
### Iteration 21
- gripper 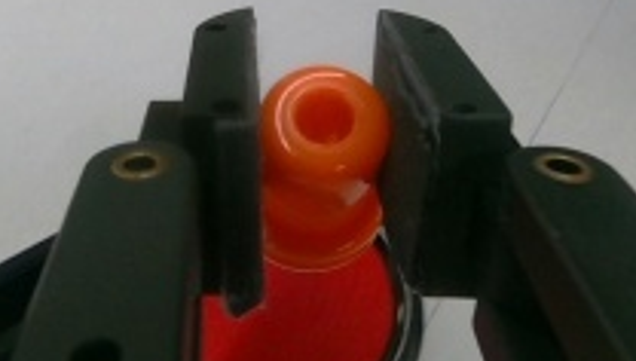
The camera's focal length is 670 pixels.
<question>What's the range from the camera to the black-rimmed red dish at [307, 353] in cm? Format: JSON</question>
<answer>{"estimate_cm": 14.1}</answer>

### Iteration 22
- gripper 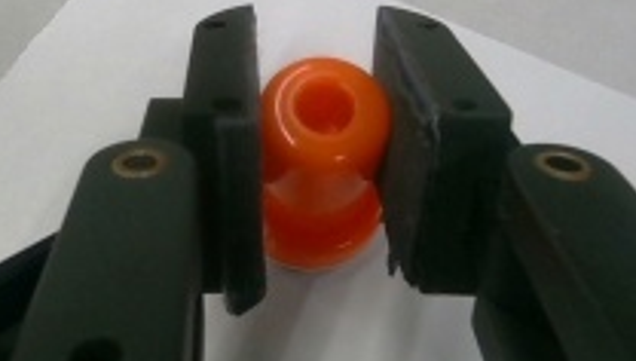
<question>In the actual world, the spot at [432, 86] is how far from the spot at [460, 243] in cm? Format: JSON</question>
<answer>{"estimate_cm": 2.1}</answer>
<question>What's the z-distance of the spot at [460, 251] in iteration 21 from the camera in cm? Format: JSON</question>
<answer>{"estimate_cm": 8.9}</answer>
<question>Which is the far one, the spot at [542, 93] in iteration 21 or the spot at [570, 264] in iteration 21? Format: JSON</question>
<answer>{"estimate": "spot at [542, 93] in iteration 21"}</answer>
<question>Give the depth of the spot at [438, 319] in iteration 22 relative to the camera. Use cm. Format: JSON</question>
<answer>{"estimate_cm": 11.1}</answer>
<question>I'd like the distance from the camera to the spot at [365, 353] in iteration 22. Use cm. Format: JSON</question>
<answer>{"estimate_cm": 10.8}</answer>
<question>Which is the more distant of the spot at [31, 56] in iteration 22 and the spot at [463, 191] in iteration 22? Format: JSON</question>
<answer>{"estimate": "spot at [31, 56] in iteration 22"}</answer>
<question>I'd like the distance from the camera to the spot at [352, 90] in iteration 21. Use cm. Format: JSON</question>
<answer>{"estimate_cm": 10.0}</answer>
